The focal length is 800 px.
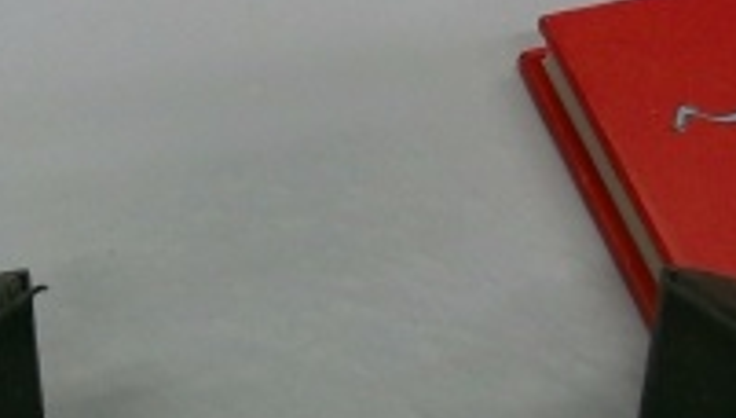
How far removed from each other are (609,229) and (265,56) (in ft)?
0.205

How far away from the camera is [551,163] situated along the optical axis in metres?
0.127

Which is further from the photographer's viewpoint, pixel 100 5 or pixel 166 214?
pixel 100 5

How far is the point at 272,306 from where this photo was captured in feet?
0.370

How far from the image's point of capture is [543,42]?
14.1 cm

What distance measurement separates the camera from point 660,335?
87mm

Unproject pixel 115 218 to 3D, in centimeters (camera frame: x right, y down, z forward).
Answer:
(-3.9, 0.1, 11.9)

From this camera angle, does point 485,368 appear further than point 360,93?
No

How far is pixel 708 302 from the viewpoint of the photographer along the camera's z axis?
0.081 meters

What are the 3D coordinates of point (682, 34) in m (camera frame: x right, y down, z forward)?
(0.047, -0.026, 0.126)

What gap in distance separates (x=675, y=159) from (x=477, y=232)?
0.028m

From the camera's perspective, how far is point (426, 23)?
142mm

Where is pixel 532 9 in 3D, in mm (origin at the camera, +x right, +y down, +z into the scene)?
(28, -35, 144)

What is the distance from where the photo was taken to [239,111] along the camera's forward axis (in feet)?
0.429

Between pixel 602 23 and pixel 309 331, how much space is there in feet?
0.212

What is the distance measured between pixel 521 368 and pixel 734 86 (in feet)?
0.169

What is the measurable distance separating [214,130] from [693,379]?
0.080 meters

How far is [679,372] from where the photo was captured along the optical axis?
0.084 meters

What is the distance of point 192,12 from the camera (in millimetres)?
142

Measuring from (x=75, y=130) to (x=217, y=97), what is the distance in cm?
2.4
